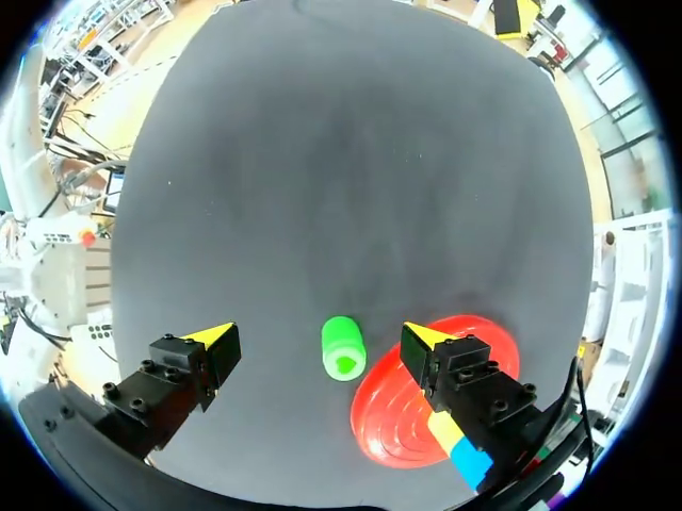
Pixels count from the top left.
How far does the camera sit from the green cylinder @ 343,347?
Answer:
approximately 105 millimeters
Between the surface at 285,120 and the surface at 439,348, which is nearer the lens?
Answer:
the surface at 439,348
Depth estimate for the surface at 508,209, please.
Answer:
approximately 154 millimeters
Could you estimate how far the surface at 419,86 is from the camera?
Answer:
approximately 162 millimeters
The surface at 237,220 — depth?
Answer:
approximately 163 millimeters
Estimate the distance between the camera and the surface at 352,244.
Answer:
approximately 159 millimeters
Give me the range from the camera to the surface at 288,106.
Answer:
approximately 166 millimeters
